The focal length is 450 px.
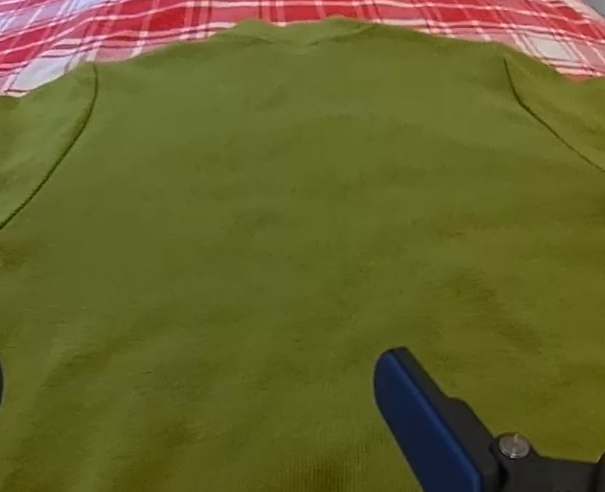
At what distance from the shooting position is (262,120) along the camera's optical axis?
0.263m

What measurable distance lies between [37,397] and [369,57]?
0.305 m

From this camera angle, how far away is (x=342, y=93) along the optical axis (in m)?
0.284

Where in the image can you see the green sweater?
(272,237)

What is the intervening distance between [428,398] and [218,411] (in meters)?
0.097

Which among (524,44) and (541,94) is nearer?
(541,94)

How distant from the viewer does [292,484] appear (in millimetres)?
152

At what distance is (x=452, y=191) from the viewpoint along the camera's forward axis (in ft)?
0.779

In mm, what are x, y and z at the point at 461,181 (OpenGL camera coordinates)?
(90, 34, -240)

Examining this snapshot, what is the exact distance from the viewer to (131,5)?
1.278 feet

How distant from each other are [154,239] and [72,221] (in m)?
0.048

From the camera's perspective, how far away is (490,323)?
0.198m

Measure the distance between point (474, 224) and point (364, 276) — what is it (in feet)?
0.236

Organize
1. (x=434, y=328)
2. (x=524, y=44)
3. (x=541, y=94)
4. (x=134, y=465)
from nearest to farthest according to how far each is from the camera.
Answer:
1. (x=134, y=465)
2. (x=434, y=328)
3. (x=541, y=94)
4. (x=524, y=44)

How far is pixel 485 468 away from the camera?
72mm

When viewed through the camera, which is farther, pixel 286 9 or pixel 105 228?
pixel 286 9

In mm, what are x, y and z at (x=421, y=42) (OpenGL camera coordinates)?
(105, 161, -334)

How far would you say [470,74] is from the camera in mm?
310
